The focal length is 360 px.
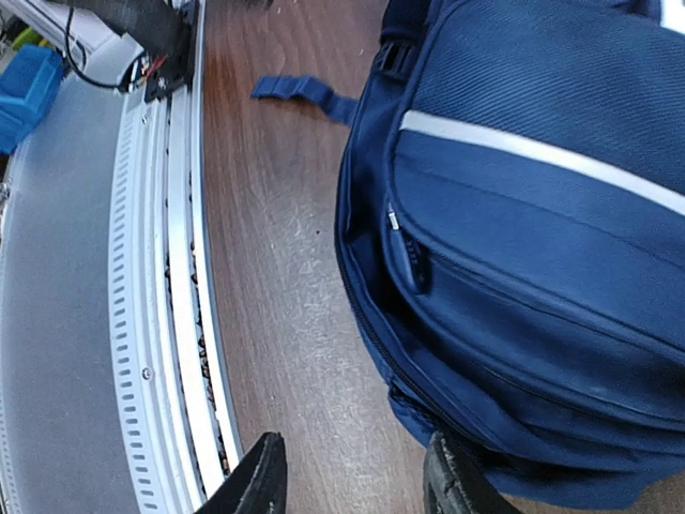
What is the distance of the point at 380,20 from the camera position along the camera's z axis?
289 mm

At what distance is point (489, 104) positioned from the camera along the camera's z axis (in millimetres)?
135

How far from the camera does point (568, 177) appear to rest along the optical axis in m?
0.118

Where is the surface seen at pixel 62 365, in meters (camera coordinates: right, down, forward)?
(-0.319, 0.124, 0.306)

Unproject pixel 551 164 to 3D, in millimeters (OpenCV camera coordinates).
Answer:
(78, -34, 121)

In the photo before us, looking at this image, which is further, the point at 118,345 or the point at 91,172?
the point at 91,172

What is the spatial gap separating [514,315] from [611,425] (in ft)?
0.215

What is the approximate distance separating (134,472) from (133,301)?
158mm

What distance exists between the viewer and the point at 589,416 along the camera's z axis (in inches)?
4.50

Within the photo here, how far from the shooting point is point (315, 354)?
8.97 inches

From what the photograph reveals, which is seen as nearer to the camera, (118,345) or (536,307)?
(536,307)

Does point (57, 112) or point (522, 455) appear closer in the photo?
point (522, 455)

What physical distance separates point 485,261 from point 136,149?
0.382 metres

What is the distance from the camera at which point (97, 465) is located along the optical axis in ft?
0.847

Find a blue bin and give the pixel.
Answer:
(27, 91)

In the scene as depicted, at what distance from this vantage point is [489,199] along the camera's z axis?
0.431ft

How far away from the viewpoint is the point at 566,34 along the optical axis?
0.417 feet
